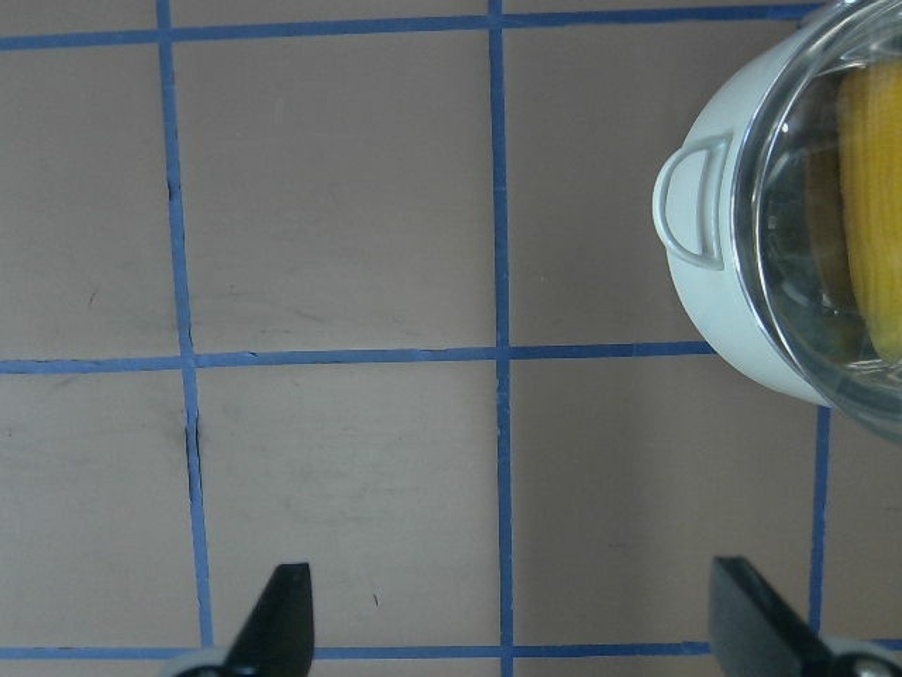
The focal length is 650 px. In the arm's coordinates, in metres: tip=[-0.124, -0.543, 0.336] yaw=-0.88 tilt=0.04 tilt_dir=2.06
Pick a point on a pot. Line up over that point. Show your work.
Pot: at (705, 309)
Where the gripper would land: (487, 373)
Offset right in the picture ≈ 0.140 m
Offset up in the picture ≈ 0.050 m
Picture right, in the arm's axes = (cos(yaw), sin(yaw)) = (cos(-0.88), sin(-0.88)) = (0.637, -0.771)
Picture up, in the arm's axes = (-sin(yaw), cos(yaw)) = (0.771, 0.637)
Move = offset right × picture right + offset up × picture up = 0.140 × (0.637, -0.771) + 0.050 × (0.771, 0.637) = (0.128, -0.076) m
New position = tip + move = (-0.124, -0.543) + (0.128, -0.076) = (0.004, -0.619) m
Distance to move = √(0.128² + (-0.076)²) = 0.149 m
Lined up to begin with (within 0.02 m)? 0.149 ≥ 0.02, so no
